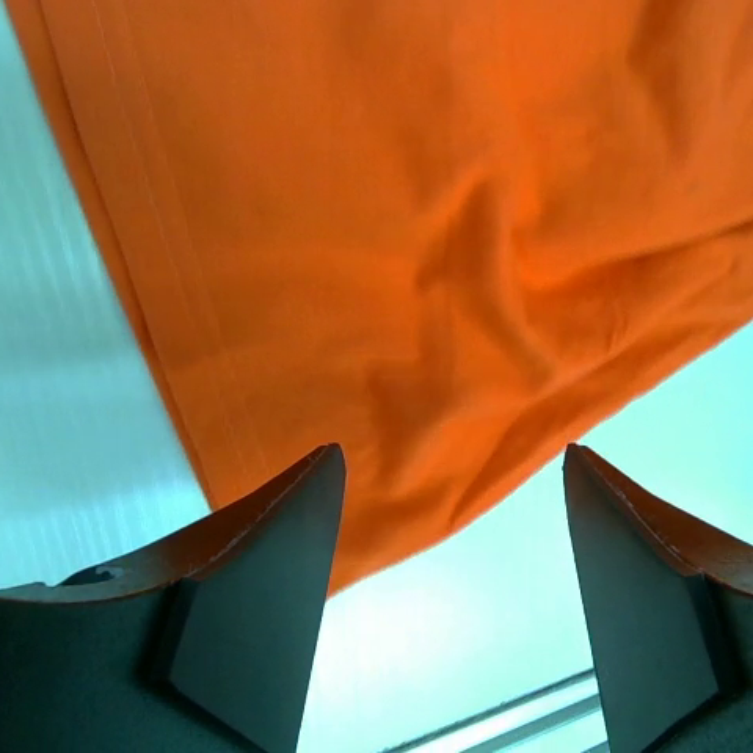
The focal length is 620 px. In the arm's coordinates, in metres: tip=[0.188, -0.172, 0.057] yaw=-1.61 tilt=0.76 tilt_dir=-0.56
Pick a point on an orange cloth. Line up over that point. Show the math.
Orange cloth: pixel (418, 234)
Spot straight below the gripper: (388, 407)
Gap right in the picture ≈ 0.010 m
Gap up in the picture ≈ 0.051 m
Picture right, in the arm's axes = (cos(yaw), sin(yaw)) = (cos(-1.61), sin(-1.61)) = (-0.039, -0.999)
Picture up, in the arm's axes = (-sin(yaw), cos(yaw)) = (0.999, -0.039)
Move = gap right × picture right + gap up × picture up = 0.010 × (-0.039, -0.999) + 0.051 × (0.999, -0.039) = (0.051, -0.012) m
Goal = tip + move = (0.188, -0.172) + (0.051, -0.012) = (0.239, -0.184) m
Distance to move = √(0.051² + (-0.012)²) = 0.052 m
Lined up to begin with (within 0.02 m)? 0.052 ≥ 0.02, so no
